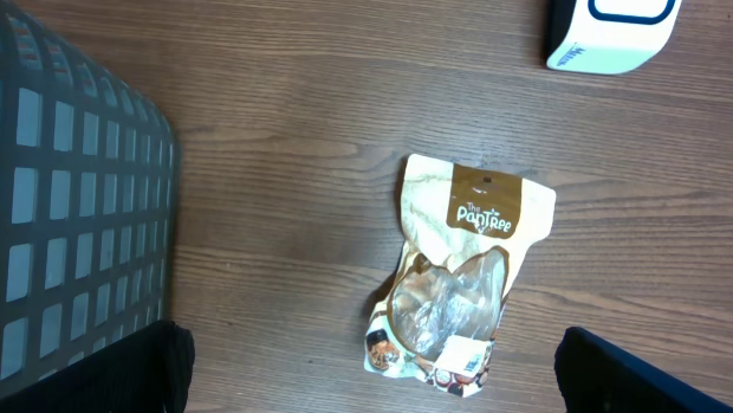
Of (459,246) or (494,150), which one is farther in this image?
(494,150)

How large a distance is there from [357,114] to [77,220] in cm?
25.4

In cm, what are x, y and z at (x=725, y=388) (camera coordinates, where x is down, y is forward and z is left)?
(19.5, 40.3, -38.4)

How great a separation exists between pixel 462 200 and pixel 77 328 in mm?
303

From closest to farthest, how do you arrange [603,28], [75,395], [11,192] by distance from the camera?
[75,395], [11,192], [603,28]

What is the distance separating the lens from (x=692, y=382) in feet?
1.322

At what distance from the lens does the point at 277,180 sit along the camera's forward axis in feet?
1.291

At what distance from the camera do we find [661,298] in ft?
1.314

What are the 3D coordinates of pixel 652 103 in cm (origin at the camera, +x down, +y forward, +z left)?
(-10.8, 39.6, -29.9)

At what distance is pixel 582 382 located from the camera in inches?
3.31

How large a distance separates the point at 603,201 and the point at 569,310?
120 mm

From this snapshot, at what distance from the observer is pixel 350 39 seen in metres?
0.391

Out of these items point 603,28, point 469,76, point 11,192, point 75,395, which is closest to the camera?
point 75,395

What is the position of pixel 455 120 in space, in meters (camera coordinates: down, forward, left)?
(-0.089, 0.394, -0.092)

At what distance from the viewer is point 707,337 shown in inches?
15.83

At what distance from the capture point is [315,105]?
1.287 feet

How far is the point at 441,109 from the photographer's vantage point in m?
0.393

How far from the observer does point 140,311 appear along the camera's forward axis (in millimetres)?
324

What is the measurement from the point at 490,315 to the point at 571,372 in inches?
12.02

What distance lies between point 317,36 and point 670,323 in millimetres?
479

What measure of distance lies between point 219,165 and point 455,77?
0.258 metres

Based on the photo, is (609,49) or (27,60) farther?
(609,49)

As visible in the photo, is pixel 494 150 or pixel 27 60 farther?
pixel 494 150
